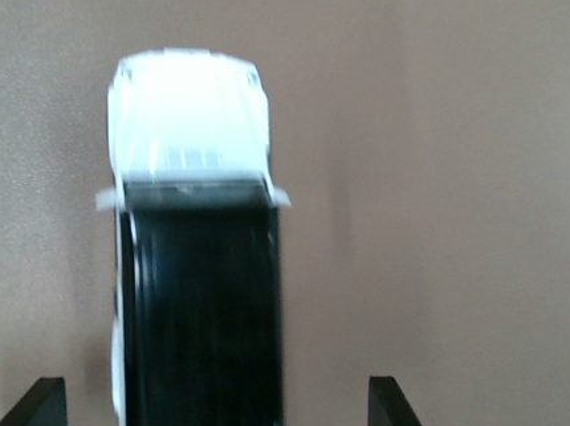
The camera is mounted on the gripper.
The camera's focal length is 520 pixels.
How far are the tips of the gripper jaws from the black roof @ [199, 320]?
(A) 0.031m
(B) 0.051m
B
